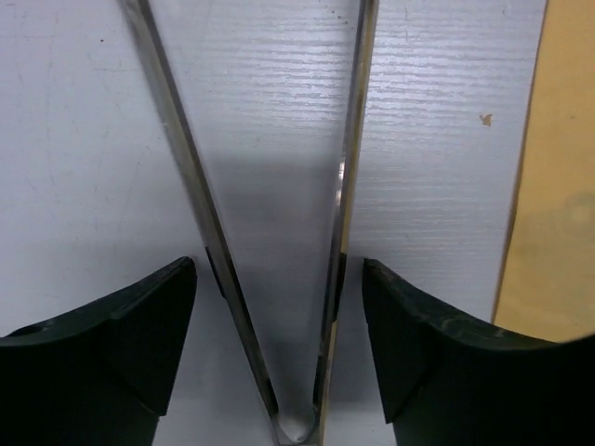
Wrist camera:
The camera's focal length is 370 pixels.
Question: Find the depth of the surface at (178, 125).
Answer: Around 13.7cm.

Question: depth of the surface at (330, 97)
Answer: Close to 13.3cm.

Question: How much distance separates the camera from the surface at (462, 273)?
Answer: Its depth is about 14.6cm.

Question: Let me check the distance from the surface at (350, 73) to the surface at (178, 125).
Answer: I get 6.6cm.

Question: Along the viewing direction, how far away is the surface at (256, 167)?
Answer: About 13.9cm.

